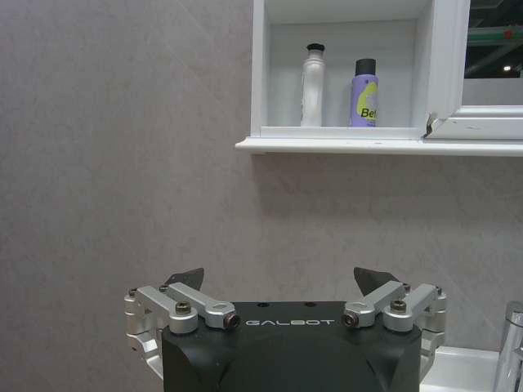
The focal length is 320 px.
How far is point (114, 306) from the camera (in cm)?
71.3
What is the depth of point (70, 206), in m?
0.706
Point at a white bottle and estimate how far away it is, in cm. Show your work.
Position in the image: (312, 85)
Opposite edges: (302, 84), (323, 85)
Apparent span = √((323 − 302)² + (85 − 84)²) = 21 px
Real span ≈ 3.5 cm
Distance from the camera = focal length × real span / apparent span = 320 × 3.5 / 21 = 53.3 cm
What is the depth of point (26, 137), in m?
0.703
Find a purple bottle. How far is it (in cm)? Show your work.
Position in the image: (365, 92)
Opposite edges: (350, 93), (377, 93)
Apparent span = 377 − 350 = 27 px
Real span ≈ 4.5 cm
Distance from the camera = focal length × real span / apparent span = 320 × 4.5 / 27 = 53.3 cm
